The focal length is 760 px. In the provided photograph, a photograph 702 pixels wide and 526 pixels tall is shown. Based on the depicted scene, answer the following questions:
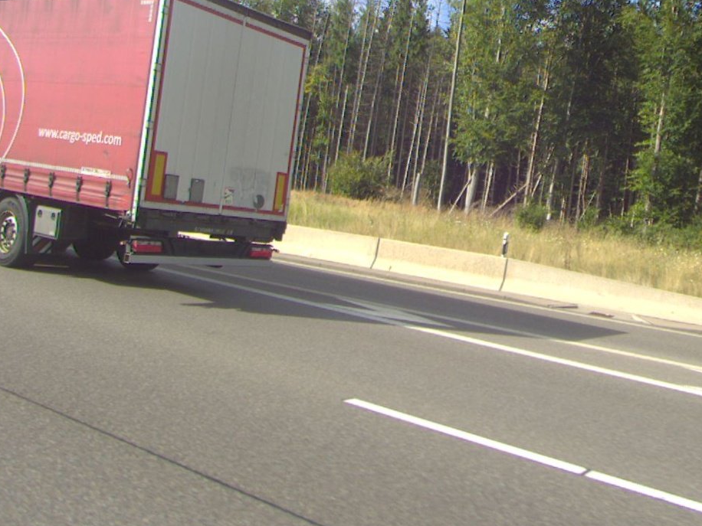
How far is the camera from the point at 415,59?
237ft

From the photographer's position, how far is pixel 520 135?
54.0 meters

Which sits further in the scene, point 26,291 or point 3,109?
point 3,109

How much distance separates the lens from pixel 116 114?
10138 mm

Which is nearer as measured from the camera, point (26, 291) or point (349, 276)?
point (26, 291)

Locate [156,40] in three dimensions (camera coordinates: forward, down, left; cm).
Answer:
(968, -263, 234)

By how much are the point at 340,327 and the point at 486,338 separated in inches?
77.8

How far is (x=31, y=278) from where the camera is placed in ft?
36.5

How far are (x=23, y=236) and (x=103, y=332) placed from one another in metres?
4.74

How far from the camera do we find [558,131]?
59841 mm

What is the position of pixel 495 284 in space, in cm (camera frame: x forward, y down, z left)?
(1714, 48, -333)

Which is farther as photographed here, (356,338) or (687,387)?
(356,338)

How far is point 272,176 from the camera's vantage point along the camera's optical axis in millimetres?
10212

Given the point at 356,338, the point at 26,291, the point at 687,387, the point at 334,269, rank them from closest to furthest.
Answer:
the point at 687,387 → the point at 356,338 → the point at 26,291 → the point at 334,269

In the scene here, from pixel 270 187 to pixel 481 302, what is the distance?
6124 mm

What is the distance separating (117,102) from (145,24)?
1.04 meters

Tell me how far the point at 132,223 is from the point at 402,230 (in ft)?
45.2

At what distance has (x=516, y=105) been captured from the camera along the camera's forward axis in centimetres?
4615

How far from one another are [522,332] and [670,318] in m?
5.44

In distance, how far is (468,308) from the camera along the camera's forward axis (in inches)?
537

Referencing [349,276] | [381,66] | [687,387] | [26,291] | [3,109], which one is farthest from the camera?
[381,66]

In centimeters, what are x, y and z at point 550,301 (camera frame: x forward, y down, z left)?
(1603, 82, -435)

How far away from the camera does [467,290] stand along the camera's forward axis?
16.8 metres
